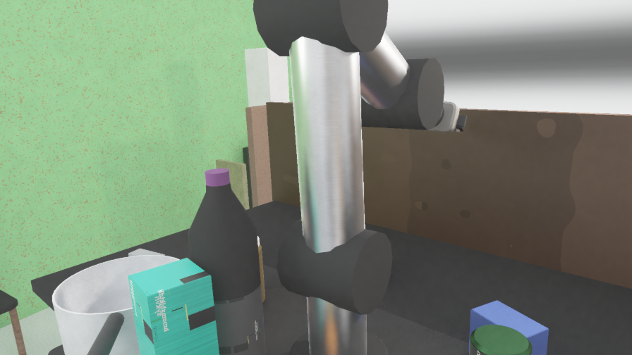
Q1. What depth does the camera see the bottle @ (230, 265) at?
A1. 551 mm

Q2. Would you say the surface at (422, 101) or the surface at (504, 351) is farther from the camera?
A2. the surface at (422, 101)

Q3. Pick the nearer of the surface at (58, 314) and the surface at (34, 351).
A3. the surface at (58, 314)

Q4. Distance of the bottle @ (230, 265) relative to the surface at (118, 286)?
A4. 366 mm

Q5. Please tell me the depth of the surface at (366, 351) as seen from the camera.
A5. 629 mm

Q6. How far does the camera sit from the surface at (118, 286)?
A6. 805 mm

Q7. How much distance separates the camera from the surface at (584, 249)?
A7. 895 mm

